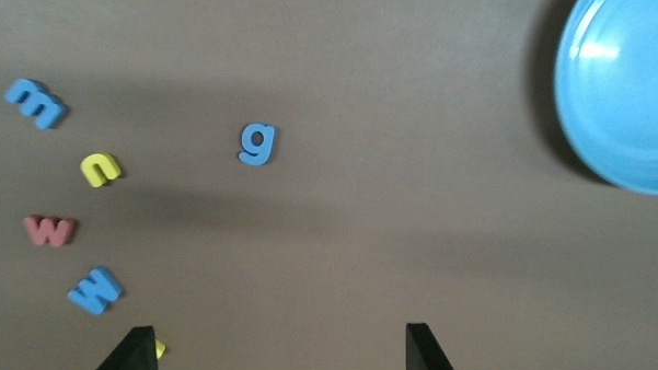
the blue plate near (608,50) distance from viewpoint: 31.1 centimeters
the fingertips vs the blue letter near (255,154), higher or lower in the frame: Lower
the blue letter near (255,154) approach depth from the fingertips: 17.6 centimeters
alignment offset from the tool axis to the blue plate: Right 23.3 centimeters, up 13.4 centimeters
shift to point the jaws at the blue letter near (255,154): Left 3.0 centimeters, up 5.6 centimeters
